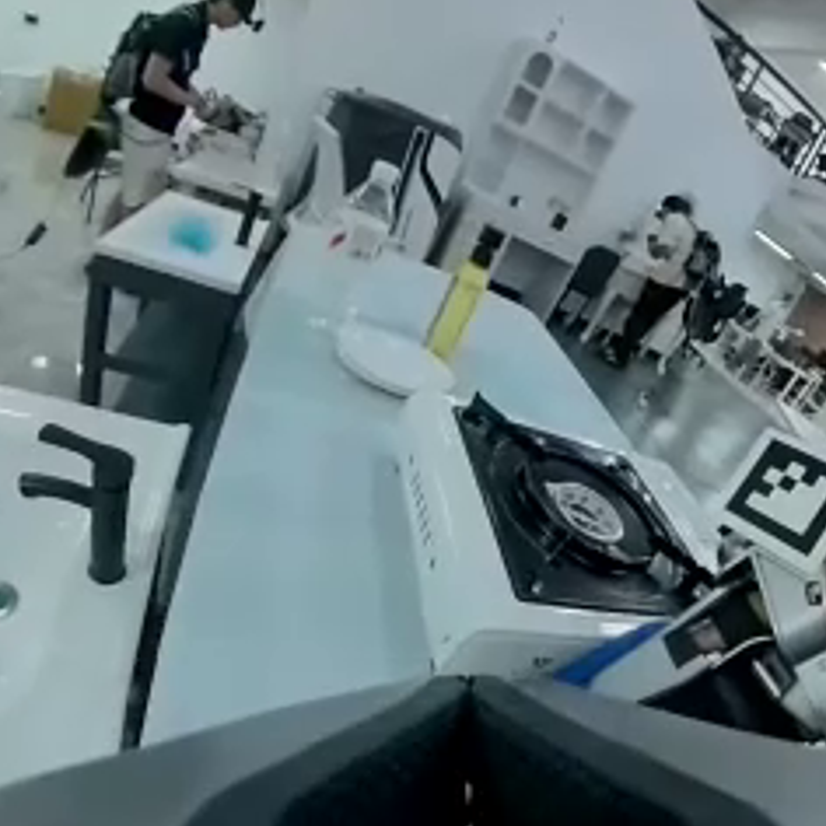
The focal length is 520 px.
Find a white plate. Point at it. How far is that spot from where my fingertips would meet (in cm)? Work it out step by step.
Where the fingertips would meet: at (496, 660), depth: about 11.0 cm
White plate: at (379, 355), depth: about 65.2 cm
Ahead = object depth - fingertip depth = 65.2 - 11.0 = 54.2 cm
Right of the fingertips: about -11.0 cm
Down from the fingertips: about -13.6 cm
Straight-line distance = sqrt(ahead^2 + right^2 + down^2) = sqrt(54.2^2 + (-11.0)^2 + (-13.6)^2) = 57.0 cm
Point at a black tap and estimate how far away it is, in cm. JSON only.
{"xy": [106, 488], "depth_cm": 47.4}
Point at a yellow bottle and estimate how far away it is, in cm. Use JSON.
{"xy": [463, 295], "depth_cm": 71.3}
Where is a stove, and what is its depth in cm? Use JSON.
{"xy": [551, 544], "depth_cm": 37.1}
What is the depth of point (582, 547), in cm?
37.9
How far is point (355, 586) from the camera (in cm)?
36.7
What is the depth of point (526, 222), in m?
3.60
